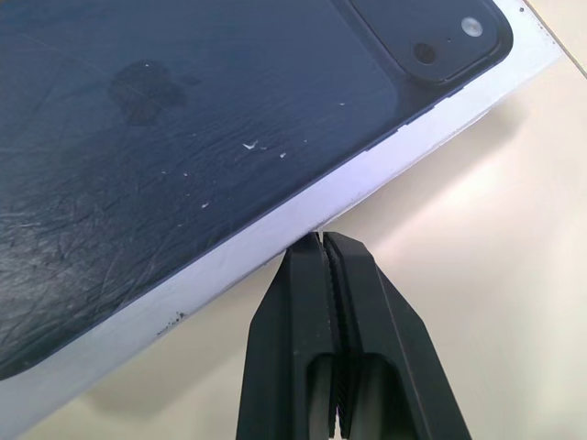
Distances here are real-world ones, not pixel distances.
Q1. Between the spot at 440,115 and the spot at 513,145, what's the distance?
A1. About 83 millimetres, straight-line.

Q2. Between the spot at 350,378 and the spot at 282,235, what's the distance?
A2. About 34 millimetres, straight-line.

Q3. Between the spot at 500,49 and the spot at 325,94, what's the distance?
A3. About 58 millimetres, straight-line.

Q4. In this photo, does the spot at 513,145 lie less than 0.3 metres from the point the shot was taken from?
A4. yep

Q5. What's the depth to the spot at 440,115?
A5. I'd say 97 millimetres.

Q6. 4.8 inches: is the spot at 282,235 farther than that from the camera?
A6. nope

